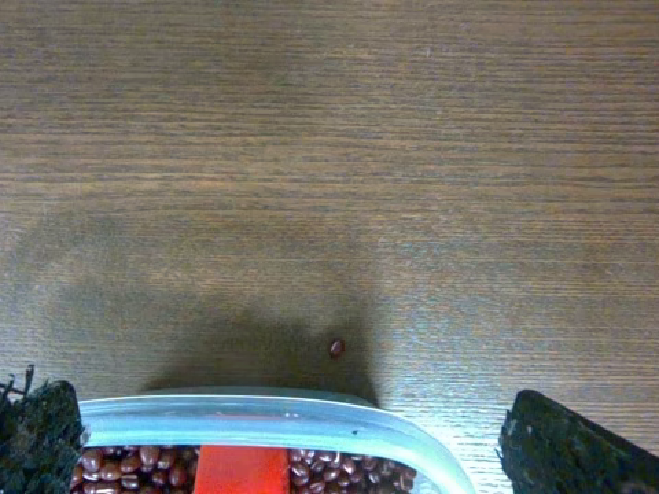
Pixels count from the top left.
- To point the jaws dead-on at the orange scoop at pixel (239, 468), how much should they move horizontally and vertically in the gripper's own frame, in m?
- 0.02 m to the left; 0.06 m down
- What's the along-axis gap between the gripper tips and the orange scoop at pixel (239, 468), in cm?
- approx. 3 cm
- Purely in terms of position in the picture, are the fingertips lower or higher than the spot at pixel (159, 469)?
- higher
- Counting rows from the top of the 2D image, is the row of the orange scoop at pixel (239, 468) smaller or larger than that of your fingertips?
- larger
